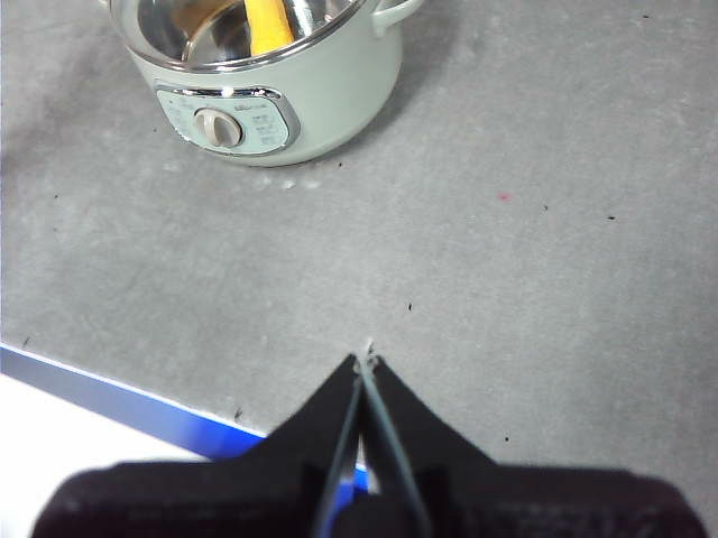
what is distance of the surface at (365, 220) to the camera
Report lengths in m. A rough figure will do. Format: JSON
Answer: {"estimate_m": 0.46}
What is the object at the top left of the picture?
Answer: An electric cooking pot
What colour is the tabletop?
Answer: Grey
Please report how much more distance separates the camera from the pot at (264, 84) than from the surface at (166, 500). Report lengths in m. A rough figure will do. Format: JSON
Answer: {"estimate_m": 0.33}
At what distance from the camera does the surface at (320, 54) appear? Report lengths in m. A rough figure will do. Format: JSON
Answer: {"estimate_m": 0.38}
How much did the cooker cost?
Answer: Can't tell from the photo
